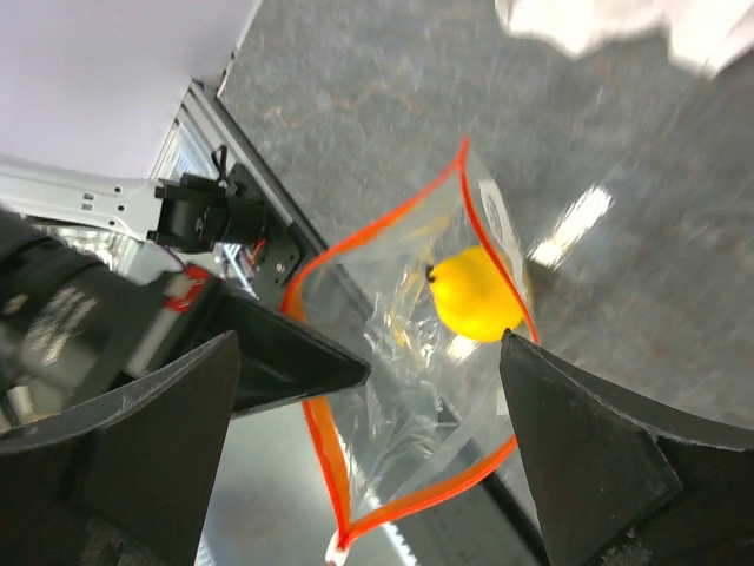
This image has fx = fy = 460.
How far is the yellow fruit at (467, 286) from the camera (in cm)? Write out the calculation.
True size ≈ 7.1 cm
Opposite edges: (453, 256), (494, 341)
Size in pixels = √((494 - 453)² + (341 - 256)²) = 94 px
Depth = focal length × true size / size in pixels = 460 × 7.1 / 94 = 34.7 cm
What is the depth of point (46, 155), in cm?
69.7
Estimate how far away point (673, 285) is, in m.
0.33
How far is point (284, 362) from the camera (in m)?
0.21
